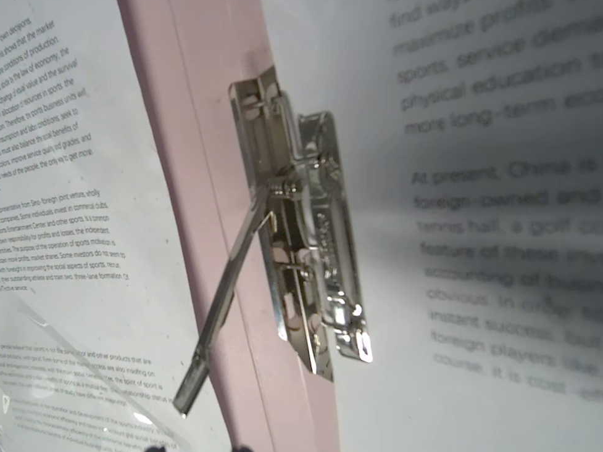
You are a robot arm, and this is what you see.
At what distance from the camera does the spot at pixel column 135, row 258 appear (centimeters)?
17.1 centimeters.
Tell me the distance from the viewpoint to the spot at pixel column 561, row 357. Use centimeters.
10.2 centimeters.
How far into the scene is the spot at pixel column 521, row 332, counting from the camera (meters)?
0.104 meters.
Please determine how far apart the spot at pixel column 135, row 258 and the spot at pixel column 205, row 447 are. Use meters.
0.091 meters.
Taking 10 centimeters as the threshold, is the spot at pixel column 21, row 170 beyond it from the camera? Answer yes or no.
Yes.
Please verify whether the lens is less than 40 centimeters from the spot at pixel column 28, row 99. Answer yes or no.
Yes.
